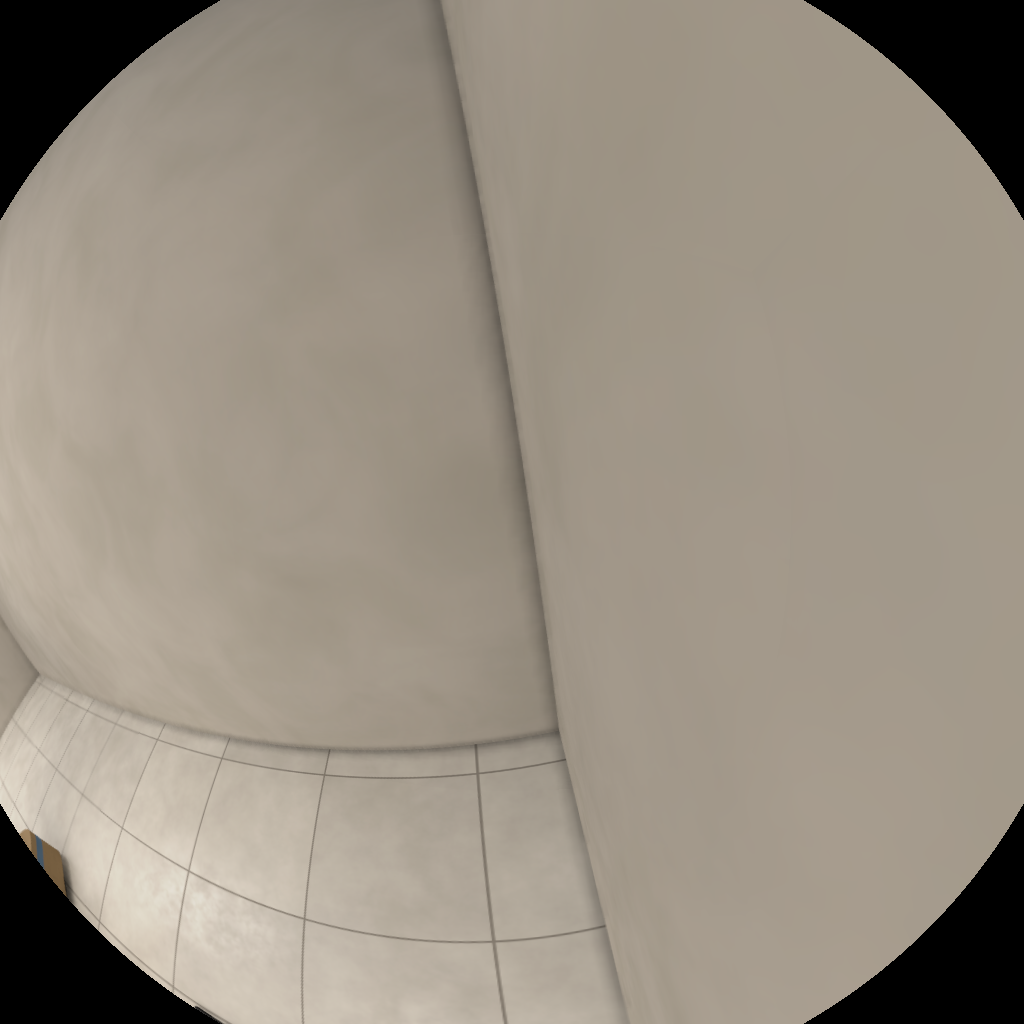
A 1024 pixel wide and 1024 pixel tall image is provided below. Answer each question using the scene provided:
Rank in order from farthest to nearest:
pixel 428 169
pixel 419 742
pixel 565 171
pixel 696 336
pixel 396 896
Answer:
pixel 419 742 > pixel 396 896 > pixel 428 169 > pixel 565 171 > pixel 696 336

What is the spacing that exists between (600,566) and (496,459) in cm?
36.6

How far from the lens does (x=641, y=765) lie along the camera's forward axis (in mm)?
144

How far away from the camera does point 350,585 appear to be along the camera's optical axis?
0.596m

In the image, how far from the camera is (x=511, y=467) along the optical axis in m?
0.534

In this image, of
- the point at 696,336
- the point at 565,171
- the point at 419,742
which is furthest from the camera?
the point at 419,742

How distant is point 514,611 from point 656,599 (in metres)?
0.574

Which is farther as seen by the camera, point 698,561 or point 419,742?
point 419,742

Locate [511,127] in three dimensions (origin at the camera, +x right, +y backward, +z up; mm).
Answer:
(0, -123, 232)

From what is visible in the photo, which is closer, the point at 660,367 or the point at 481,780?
the point at 660,367

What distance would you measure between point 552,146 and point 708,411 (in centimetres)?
13.2

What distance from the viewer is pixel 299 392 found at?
440 millimetres

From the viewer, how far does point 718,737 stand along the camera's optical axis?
2.83 inches

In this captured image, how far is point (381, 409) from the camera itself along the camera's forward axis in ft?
1.545

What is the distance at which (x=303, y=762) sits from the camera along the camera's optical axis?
0.820m

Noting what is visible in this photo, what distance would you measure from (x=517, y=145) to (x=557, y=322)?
122mm

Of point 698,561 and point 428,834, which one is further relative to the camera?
point 428,834

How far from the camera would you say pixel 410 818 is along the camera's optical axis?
0.678 meters

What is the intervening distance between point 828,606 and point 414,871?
3.451 ft

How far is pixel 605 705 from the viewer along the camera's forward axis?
0.219m

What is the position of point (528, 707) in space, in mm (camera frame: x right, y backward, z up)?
(43, -821, -504)

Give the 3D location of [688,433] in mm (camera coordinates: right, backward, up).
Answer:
(41, -75, 18)

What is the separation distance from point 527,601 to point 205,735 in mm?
1482
